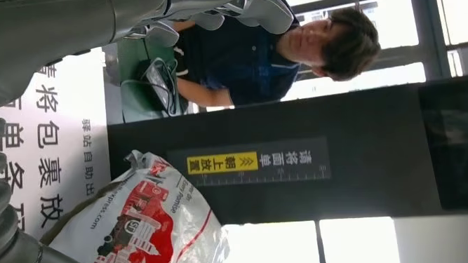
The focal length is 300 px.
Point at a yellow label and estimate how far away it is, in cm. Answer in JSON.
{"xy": [233, 161], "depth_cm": 37.4}
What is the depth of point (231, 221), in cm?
37.0
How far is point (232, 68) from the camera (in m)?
1.150
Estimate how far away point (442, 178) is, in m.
0.312
